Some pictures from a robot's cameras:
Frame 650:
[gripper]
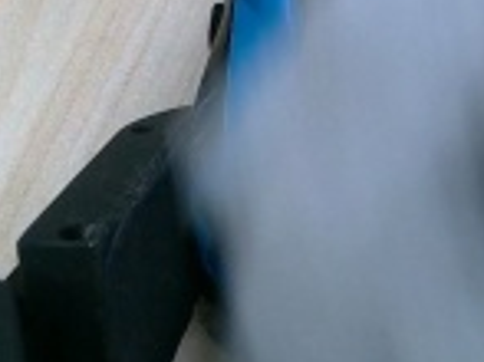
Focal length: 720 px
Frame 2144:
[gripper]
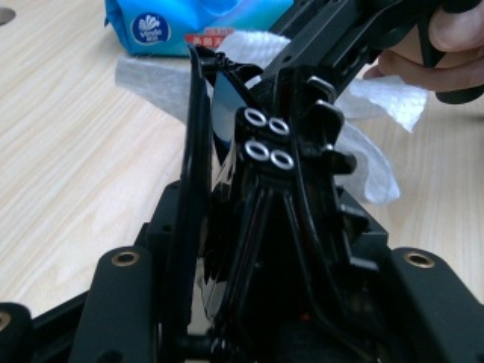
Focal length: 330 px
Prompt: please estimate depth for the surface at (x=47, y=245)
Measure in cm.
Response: Approx. 19.3 centimeters.

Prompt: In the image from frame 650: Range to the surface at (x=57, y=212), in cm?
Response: Approx. 7.1 centimeters.

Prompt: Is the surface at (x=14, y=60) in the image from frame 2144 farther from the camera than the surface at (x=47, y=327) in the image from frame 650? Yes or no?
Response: Yes.

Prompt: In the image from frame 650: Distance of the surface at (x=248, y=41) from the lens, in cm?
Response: Approx. 8.2 centimeters.

